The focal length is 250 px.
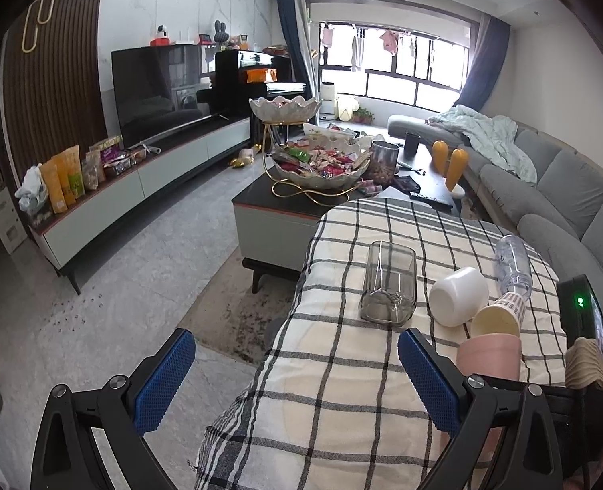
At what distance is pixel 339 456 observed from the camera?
0.506 ft

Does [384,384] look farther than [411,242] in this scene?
No

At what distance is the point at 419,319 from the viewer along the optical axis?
0.902ft

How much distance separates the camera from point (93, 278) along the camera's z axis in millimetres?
927

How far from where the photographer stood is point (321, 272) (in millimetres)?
338

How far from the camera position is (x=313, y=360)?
236 millimetres

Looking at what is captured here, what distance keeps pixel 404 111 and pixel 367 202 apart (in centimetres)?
447.6

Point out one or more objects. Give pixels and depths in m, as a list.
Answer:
- checked blanket [339,409]: 0.193 m

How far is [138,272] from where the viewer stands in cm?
98.5

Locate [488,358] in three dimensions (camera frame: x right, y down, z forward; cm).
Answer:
(16.1, 9.3, 14.8)

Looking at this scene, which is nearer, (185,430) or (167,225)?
(185,430)

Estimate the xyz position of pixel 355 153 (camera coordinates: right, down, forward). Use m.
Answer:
(0.171, -0.288, 0.723)

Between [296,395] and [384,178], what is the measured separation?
29.25 inches

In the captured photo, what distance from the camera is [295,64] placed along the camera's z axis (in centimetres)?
266.9

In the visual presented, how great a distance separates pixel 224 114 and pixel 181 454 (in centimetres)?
248.5

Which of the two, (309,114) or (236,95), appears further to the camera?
(236,95)

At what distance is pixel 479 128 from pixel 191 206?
2.630m

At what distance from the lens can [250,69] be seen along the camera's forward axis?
2.000m
